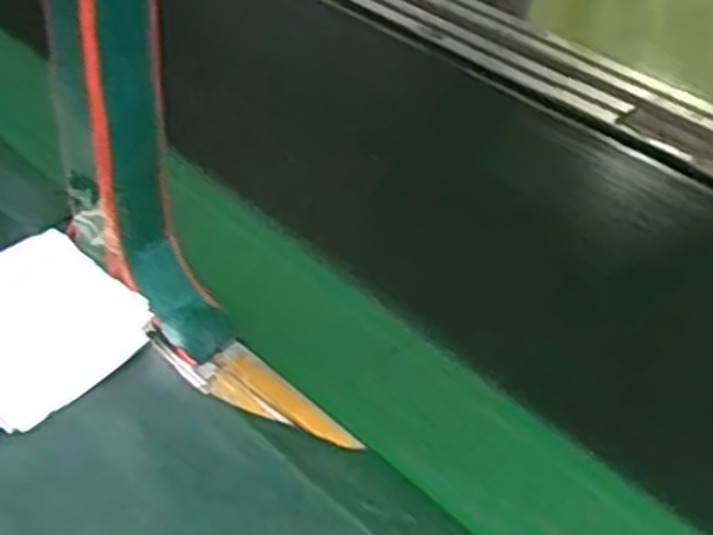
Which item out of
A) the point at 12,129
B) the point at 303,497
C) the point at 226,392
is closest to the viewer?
the point at 303,497

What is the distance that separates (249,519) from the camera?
547 millimetres

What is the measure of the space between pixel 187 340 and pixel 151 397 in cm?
4.6

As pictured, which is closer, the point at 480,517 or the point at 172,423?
the point at 172,423

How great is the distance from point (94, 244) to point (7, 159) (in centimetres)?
14.8

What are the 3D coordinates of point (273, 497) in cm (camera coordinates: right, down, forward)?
(-4.3, 11.9, 55.4)

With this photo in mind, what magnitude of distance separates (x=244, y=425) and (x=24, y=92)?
0.296m

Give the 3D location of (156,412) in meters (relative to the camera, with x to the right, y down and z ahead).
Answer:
(-0.113, 0.081, 0.599)

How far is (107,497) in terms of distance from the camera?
55.0 cm

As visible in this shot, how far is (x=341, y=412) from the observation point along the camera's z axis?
26.59 inches

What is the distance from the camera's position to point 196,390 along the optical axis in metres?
0.611

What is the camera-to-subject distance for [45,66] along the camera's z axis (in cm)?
70.2

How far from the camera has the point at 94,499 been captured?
0.546 meters

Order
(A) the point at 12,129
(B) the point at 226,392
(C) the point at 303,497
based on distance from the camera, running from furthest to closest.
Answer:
(A) the point at 12,129 > (B) the point at 226,392 > (C) the point at 303,497

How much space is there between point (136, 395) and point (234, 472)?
0.266 feet

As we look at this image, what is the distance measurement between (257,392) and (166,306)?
0.080 meters

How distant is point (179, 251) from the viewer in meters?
0.666

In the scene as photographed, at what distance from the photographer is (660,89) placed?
0.991 meters

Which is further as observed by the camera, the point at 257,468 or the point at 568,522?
the point at 568,522

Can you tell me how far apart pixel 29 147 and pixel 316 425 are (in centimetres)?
30.8

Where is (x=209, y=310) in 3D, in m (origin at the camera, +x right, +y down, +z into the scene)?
(-0.091, 0.027, 0.661)

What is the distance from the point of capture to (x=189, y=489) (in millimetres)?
561

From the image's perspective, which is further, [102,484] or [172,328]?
[172,328]
